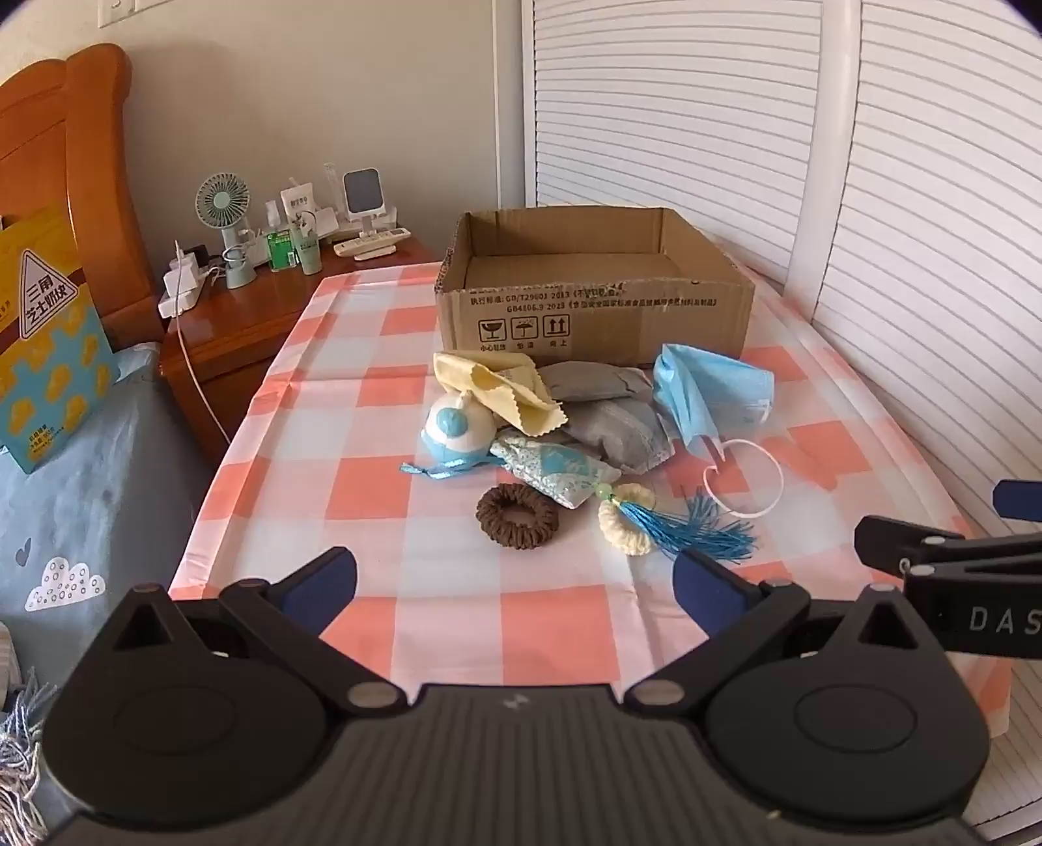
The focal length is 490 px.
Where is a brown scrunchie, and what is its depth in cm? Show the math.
Location: (516, 518)
Opposite edges: (481, 496), (553, 537)
Span in pixels = sqrt((553 - 481)^2 + (537 - 496)^2) = 83 px
Real span: about 4.9 cm
Distance = focal length * real span / span in pixels = 490 * 4.9 / 83 = 28.9 cm
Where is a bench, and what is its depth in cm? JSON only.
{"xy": [456, 625], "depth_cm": 23.5}
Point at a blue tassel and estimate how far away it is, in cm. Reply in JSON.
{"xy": [678, 531], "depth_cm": 25.9}
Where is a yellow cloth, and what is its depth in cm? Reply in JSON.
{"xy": [499, 388], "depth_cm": 29.5}
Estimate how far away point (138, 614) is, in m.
0.066
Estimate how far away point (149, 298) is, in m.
0.646
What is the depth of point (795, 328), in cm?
45.0
